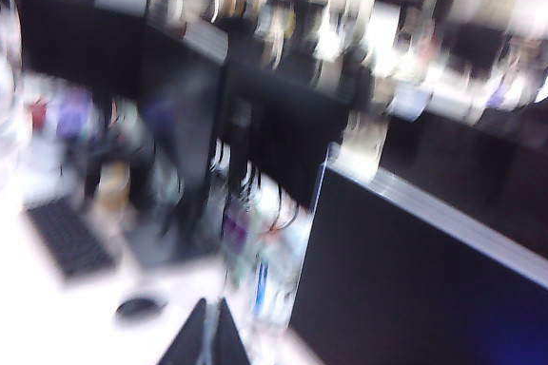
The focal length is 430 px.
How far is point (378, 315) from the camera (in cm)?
56.3
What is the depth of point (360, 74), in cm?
252.5
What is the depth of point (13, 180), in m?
1.426
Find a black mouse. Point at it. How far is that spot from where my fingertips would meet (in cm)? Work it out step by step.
Where the fingertips would meet: pixel (211, 305), depth ≈ 9.6 cm
Black mouse: pixel (137, 307), depth ≈ 97.4 cm
Ahead = object depth - fingertip depth = 97.4 - 9.6 = 87.8 cm
Right of the fingertips ≈ -24.7 cm
Down from the fingertips ≈ 34.5 cm
Total distance = √(ahead² + right² + down²) = √(87.8² + (-24.7)² + 34.5²) = 97.5 cm
